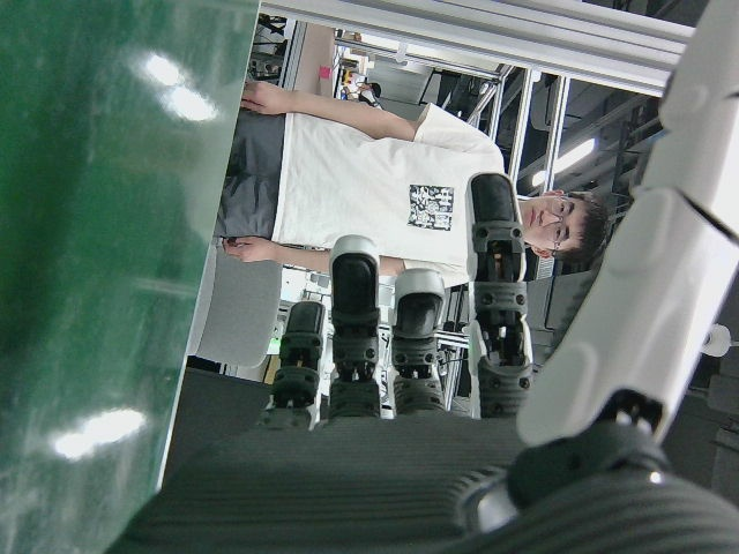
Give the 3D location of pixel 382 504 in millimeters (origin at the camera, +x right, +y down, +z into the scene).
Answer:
(2, 39, 94)

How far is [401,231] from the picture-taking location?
1.427 m

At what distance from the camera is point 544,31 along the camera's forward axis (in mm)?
559

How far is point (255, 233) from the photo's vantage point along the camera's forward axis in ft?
4.623

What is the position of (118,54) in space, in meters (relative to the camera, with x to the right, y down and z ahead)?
(-0.066, -0.060, 0.140)

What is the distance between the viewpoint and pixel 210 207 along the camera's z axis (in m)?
0.271

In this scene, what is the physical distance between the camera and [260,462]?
0.108 metres

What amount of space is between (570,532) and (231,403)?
537 mm

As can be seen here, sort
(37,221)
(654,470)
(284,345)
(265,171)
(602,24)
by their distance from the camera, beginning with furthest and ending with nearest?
1. (265,171)
2. (602,24)
3. (284,345)
4. (37,221)
5. (654,470)

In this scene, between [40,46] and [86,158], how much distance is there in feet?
0.114

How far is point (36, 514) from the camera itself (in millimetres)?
161

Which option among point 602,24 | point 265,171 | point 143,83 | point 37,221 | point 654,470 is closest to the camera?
point 654,470

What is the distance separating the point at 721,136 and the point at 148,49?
5.89 inches

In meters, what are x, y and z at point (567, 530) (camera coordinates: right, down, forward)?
(0.028, 0.036, 0.076)

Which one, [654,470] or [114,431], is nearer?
[654,470]

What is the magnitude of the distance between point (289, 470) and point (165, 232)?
0.455 feet

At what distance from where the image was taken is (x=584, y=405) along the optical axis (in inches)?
3.56

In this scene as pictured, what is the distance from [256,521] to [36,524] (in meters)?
0.112

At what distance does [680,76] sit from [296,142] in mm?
1317

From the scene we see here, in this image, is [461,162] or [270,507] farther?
[461,162]

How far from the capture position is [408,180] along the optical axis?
1.395 m

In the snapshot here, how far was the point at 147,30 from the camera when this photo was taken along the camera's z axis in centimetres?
15.5

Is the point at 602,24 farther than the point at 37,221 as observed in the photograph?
Yes
